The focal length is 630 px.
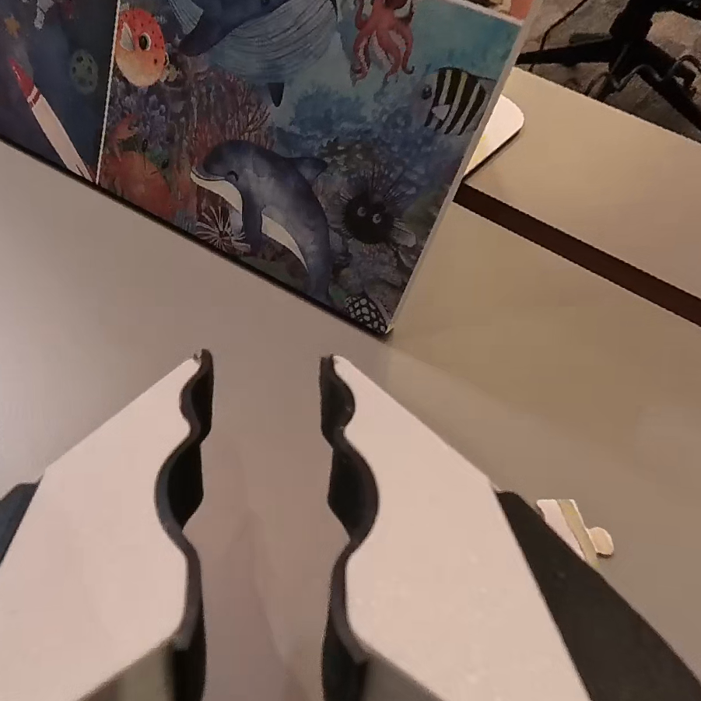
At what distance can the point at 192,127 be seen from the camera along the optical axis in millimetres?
259

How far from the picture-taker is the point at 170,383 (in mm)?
115

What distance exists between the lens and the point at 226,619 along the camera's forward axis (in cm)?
16.6

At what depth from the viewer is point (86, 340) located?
8.83 inches

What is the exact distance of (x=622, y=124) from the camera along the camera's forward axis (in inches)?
17.18

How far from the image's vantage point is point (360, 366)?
24.6cm

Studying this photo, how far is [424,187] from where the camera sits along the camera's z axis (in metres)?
0.231

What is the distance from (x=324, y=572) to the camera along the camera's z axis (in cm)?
18.3
